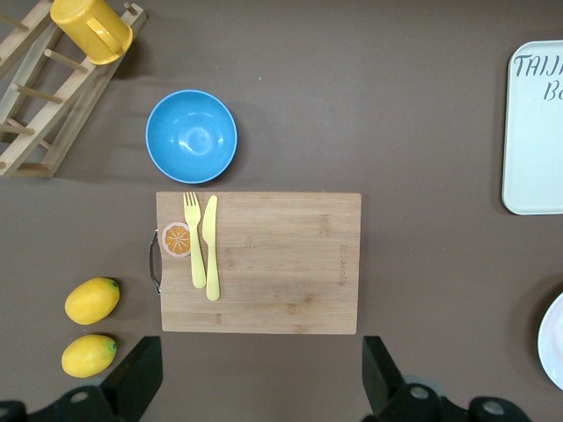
the rectangular bamboo cutting board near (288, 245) depth along approach from the jaw tips ... 38.7 cm.
the blue bowl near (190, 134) depth along approach from the jaw tips ... 38.3 cm.
Image up/down needed from the gripper's centerline for the blue bowl ... Up.
sideways alignment to the blue bowl ... 13.7 cm left.
left or right from the jaws to the rectangular bamboo cutting board ... Right.
